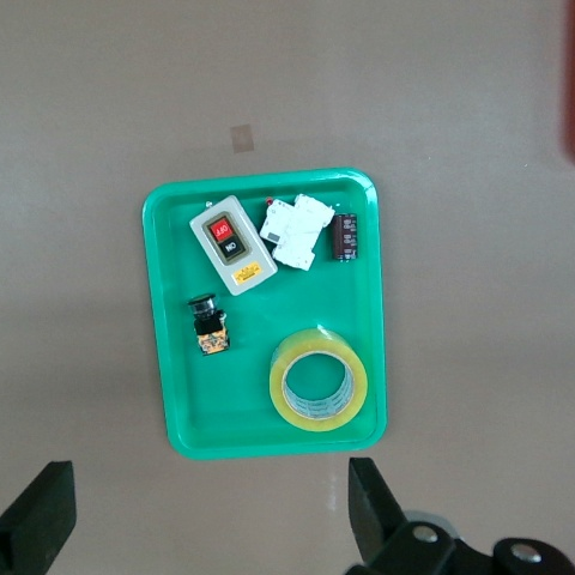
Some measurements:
Q1. Where along the depth axis is the green tray @ (217, 395), counting from the camera? [centimetres]
A1. 58.0 centimeters

